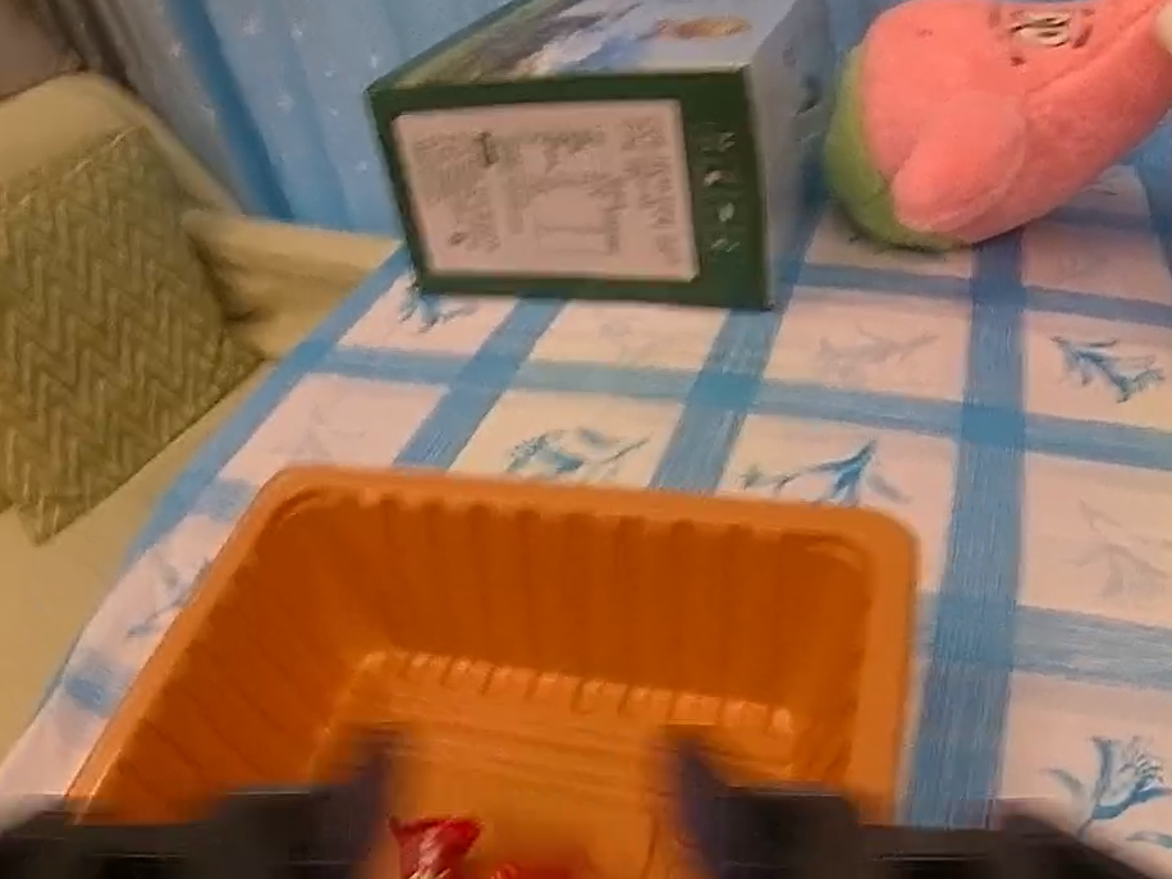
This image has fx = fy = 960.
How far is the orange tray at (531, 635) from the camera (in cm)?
30.0
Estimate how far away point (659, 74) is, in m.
0.40
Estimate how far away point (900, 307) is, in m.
0.45
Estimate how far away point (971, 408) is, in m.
0.38
